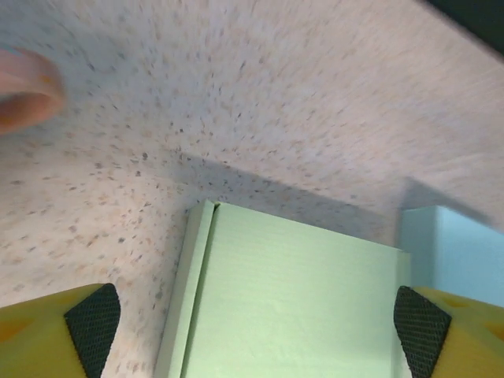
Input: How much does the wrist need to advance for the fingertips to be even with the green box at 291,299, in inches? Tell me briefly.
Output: The approach depth from the fingertips to the green box at 291,299 is about 2 in.
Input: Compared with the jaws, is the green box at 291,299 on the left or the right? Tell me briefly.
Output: To line up with the green box at 291,299, the gripper must shift right.
